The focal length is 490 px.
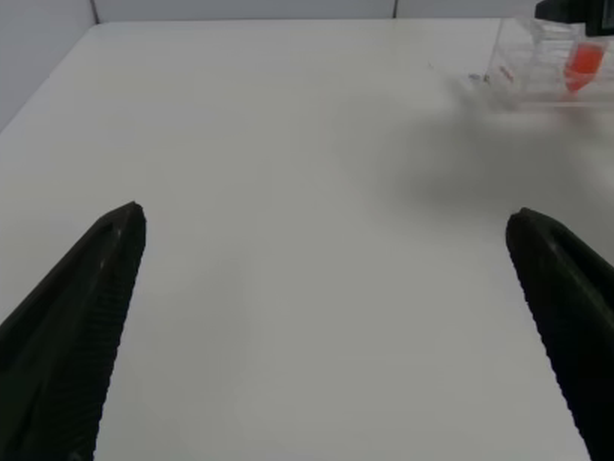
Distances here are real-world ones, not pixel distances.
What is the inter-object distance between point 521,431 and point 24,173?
385mm

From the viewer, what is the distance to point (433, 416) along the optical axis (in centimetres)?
24.0

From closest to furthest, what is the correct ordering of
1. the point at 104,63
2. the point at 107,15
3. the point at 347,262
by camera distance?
1. the point at 347,262
2. the point at 104,63
3. the point at 107,15

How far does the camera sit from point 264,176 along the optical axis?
1.250ft

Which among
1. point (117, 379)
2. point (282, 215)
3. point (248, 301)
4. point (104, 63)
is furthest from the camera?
point (104, 63)

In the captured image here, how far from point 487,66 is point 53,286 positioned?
1.761 feet

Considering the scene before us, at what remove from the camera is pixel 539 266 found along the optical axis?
10.5 centimetres

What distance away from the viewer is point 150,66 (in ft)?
1.704

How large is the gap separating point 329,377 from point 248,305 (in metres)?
0.066

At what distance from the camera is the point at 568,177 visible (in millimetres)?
390

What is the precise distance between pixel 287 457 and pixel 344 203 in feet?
0.617

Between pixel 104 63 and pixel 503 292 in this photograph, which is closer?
pixel 503 292

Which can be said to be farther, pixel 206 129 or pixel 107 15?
pixel 107 15

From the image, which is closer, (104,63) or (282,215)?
(282,215)

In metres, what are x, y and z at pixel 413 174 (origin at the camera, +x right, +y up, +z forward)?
(0.083, 0.044, 0.388)

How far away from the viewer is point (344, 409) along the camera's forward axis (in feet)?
0.790

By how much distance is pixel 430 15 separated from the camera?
64.4 cm

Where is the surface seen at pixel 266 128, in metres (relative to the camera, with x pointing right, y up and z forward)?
(-0.037, 0.091, 0.433)

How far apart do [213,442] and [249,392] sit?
3.0 centimetres

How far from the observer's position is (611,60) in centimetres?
49.1

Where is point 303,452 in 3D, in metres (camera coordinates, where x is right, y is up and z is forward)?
(-0.002, -0.104, 0.225)

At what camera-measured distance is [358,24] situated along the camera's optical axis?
62.0 centimetres

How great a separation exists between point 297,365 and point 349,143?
0.722ft
